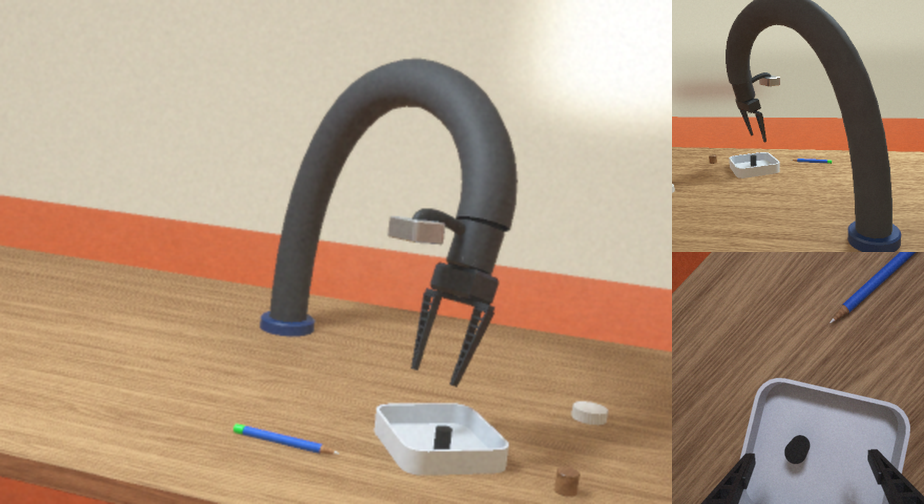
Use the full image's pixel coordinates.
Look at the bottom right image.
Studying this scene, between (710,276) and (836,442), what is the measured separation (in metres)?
0.21

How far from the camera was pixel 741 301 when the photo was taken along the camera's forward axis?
255 mm

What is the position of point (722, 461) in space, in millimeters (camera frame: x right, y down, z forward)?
(-74, 82, 246)

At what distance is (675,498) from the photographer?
0.25 meters

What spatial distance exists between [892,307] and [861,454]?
14.3 cm

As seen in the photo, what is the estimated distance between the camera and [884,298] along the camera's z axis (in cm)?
23.6

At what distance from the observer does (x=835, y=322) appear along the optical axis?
0.24 meters

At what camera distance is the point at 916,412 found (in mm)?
224

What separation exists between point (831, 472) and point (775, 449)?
0.188 ft

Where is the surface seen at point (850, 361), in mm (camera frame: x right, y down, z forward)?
(51, -16, 236)

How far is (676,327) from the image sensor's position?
0.863ft

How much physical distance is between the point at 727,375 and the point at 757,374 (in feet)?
0.10

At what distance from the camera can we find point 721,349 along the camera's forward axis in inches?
10.03

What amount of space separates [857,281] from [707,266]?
0.15 metres

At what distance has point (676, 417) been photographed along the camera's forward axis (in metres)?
0.26

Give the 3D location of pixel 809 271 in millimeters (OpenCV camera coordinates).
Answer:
(12, -107, 248)

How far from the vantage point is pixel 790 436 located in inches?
9.29
